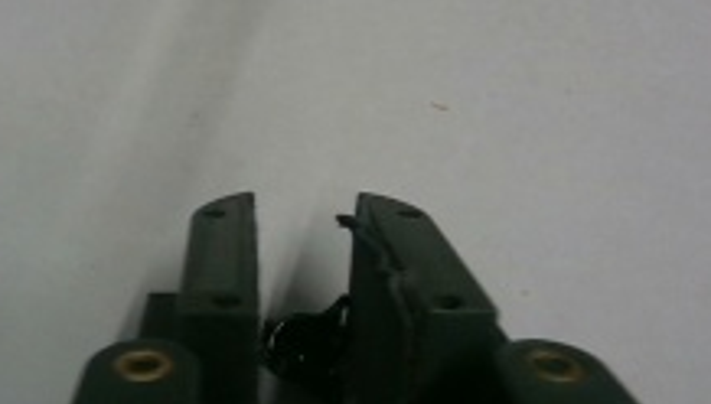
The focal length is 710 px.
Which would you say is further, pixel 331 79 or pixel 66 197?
pixel 331 79

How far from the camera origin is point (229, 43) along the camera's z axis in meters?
0.137

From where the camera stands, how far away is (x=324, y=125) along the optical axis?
131 millimetres

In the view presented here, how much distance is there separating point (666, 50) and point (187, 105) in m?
0.096

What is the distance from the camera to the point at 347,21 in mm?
145

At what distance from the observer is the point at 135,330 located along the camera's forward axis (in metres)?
0.106

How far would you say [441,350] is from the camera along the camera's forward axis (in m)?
0.072

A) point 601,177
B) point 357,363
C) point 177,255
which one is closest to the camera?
point 357,363

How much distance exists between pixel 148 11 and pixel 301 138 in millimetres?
42

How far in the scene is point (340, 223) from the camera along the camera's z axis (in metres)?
0.120

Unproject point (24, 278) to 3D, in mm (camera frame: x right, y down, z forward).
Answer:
(-53, 12, 107)

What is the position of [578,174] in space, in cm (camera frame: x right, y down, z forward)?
(3.9, -0.5, 13.5)

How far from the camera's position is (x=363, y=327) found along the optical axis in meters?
0.088

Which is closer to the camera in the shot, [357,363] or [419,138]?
[357,363]

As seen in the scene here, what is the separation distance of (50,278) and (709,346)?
0.106 meters

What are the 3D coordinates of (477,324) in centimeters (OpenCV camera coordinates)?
(1.2, 1.2, 7.2)

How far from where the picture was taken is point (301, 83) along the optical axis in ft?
0.445

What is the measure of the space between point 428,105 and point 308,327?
2.28 inches

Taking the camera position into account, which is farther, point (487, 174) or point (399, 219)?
point (487, 174)

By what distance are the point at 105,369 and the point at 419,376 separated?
3.1cm

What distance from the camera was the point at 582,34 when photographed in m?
0.153

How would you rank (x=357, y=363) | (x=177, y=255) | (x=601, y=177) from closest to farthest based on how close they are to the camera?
1. (x=357, y=363)
2. (x=177, y=255)
3. (x=601, y=177)
